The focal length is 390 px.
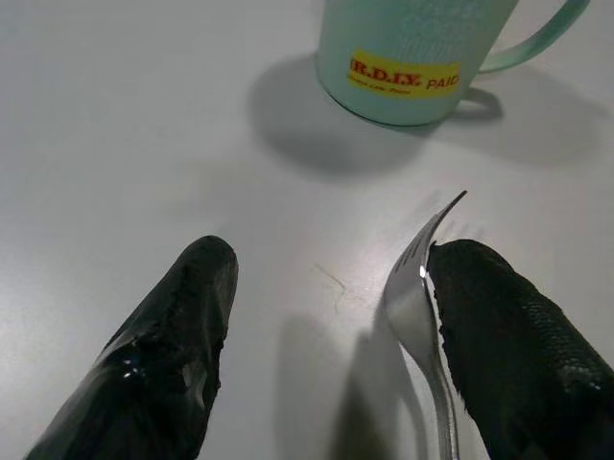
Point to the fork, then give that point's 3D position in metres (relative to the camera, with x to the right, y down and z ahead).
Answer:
(417, 287), at (0.033, 0.018, 0.116)

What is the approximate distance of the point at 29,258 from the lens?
0.130 metres

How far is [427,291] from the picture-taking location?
112 millimetres

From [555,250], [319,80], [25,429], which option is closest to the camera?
[25,429]

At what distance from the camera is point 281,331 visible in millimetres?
127

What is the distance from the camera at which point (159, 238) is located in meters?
0.138

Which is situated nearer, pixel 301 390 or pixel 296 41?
pixel 301 390

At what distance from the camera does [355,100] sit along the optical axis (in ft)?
0.585

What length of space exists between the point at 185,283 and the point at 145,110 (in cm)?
12.0

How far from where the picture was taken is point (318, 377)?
0.122 metres

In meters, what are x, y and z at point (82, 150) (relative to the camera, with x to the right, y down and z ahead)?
(-0.090, -0.030, 0.154)

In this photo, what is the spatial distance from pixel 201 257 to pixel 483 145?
143 millimetres

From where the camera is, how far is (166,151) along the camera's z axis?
157mm

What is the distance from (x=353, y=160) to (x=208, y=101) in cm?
7.0

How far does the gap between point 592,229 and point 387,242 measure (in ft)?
0.276

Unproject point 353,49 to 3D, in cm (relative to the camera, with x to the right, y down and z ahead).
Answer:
(1.8, -7.2, 15.8)

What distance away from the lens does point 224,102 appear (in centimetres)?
17.4

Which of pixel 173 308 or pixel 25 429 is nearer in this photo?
pixel 173 308
